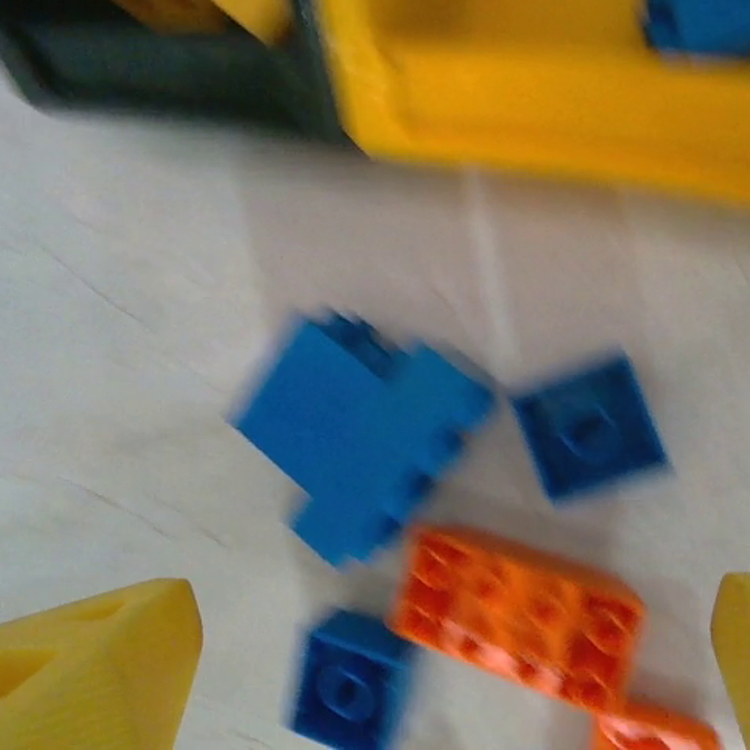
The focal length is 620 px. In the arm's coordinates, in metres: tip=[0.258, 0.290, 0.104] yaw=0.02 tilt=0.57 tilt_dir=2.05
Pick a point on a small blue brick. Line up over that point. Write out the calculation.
Small blue brick: at (588, 430)
Where the gripper would land: (537, 509)
Gap right in the picture ~ 0.016 m
Gap up in the picture ~ 0.024 m
Picture right, in the arm's axes = (cos(yaw), sin(yaw)) = (cos(0.02), sin(0.02)) = (1.000, 0.020)
Picture up, in the arm's axes = (-sin(yaw), cos(yaw)) = (-0.020, 1.000)
Move = gap right * picture right + gap up * picture up = 0.016 * (1.000, 0.020) + 0.024 * (-0.020, 1.000) = (0.016, 0.024) m
New position = tip + move = (0.258, 0.290) + (0.016, 0.024) = (0.274, 0.314) m
Distance to move = sqrt(0.016**2 + 0.024**2) = 0.029 m
Lined up to begin with (within 0.02 m)? 0.029 >= 0.02, so no
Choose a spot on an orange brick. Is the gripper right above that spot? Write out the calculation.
Orange brick: at (547, 621)
Where the gripper would land: (537, 509)
Gap right in the picture ~ 0.004 m
Gap up in the picture ~ -0.026 m
Picture right, in the arm's axes = (cos(yaw), sin(yaw)) = (cos(0.02), sin(0.02)) = (1.000, 0.020)
Picture up, in the arm's axes = (-sin(yaw), cos(yaw)) = (-0.020, 1.000)
Move = gap right * picture right + gap up * picture up = 0.004 * (1.000, 0.020) + (-0.026) * (-0.020, 1.000) = (0.005, -0.026) m
New position = tip + move = (0.258, 0.290) + (0.005, -0.026) = (0.263, 0.264) m
Distance to move = sqrt(0.005**2 + (-0.026)**2) = 0.026 m
Lined up (within 0.02 m)? 0.026 >= 0.02, so no
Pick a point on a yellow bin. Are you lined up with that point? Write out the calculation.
Yellow bin: at (547, 86)
Where the gripper would land: (537, 509)
Gap right in the picture ~ 0.011 m
Gap up in the picture ~ 0.102 m
Picture right, in the arm's axes = (cos(yaw), sin(yaw)) = (cos(0.02), sin(0.02)) = (1.000, 0.020)
Picture up, in the arm's axes = (-sin(yaw), cos(yaw)) = (-0.020, 1.000)
Move = gap right * picture right + gap up * picture up = 0.011 * (1.000, 0.020) + 0.102 * (-0.020, 1.000) = (0.009, 0.102) m
New position = tip + move = (0.258, 0.290) + (0.009, 0.102) = (0.267, 0.392) m
Distance to move = sqrt(0.009**2 + 0.102**2) = 0.102 m
Lined up (within 0.02 m)? 0.102 >= 0.02, so no
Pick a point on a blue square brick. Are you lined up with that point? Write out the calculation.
Blue square brick: at (696, 27)
Where the gripper would land: (537, 509)
Gap right in the picture ~ 0.043 m
Gap up in the picture ~ 0.114 m
Picture right, in the arm's axes = (cos(yaw), sin(yaw)) = (cos(0.02), sin(0.02)) = (1.000, 0.020)
Picture up, in the arm's axes = (-sin(yaw), cos(yaw)) = (-0.020, 1.000)
Move = gap right * picture right + gap up * picture up = 0.043 * (1.000, 0.020) + 0.114 * (-0.020, 1.000) = (0.041, 0.115) m
New position = tip + move = (0.258, 0.290) + (0.041, 0.115) = (0.299, 0.405) m
Distance to move = sqrt(0.041**2 + 0.115**2) = 0.122 m
Lined up (within 0.02 m)? 0.122 >= 0.02, so no
